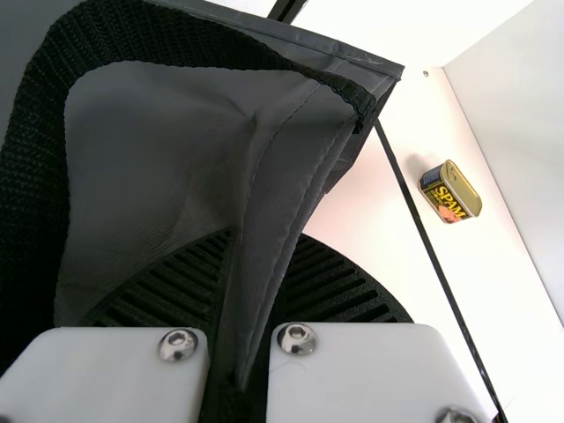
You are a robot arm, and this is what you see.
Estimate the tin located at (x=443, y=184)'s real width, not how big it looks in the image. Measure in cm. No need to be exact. Approximately 7 centimeters
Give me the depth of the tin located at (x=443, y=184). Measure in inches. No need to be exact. Approximately 21 inches
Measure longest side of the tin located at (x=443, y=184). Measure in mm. Approximately 95 millimeters
